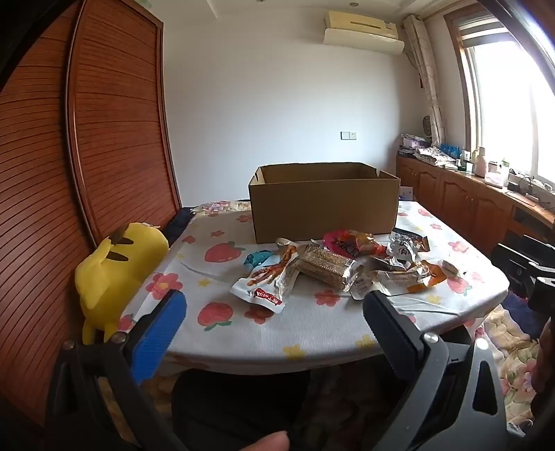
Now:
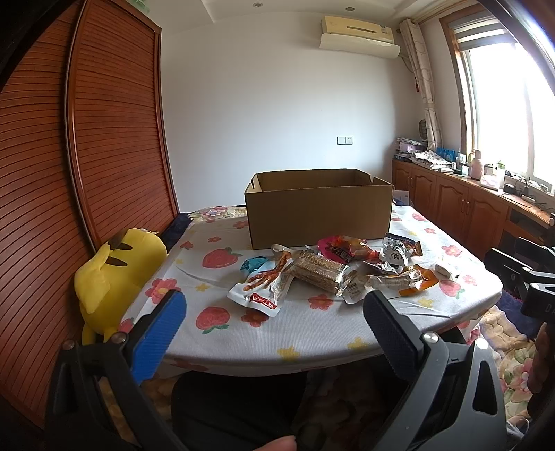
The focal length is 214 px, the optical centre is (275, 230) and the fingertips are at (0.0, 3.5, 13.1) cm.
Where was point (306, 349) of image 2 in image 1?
[313, 347]
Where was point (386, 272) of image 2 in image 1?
[394, 268]
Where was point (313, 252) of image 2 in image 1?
[319, 246]
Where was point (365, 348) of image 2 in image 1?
[373, 345]
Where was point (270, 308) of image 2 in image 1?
[275, 303]
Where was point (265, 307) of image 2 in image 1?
[270, 303]
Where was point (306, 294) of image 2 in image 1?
[312, 289]
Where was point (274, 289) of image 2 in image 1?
[278, 284]
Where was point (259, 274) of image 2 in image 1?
[264, 268]
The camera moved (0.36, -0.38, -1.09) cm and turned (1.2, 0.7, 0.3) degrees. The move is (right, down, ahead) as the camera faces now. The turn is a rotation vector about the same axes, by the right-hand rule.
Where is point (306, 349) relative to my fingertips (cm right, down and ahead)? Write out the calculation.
In image 1: (313, 347)
Lens distortion: too large to triangulate
Depth: about 21.3 cm
Right of the camera: about 3.5 cm
Down from the camera: about 13.5 cm
Offset = (right, down, depth) - fingertips = (3.5, 13.5, 21.3) - (0.0, 3.5, 13.1) = (3.5, 10.0, 8.2) cm
Would the fingertips close on that exact spot? no
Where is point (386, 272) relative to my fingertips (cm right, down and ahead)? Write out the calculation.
In image 1: (394, 268)
Lens distortion: too large to triangulate
Depth: about 30.1 cm
Right of the camera: about 17.6 cm
Down from the camera: about 6.7 cm
Offset = (right, down, depth) - fingertips = (17.6, 6.7, 30.1) - (0.0, 3.5, 13.1) = (17.6, 3.2, 17.0) cm
Would the fingertips close on that exact spot? no
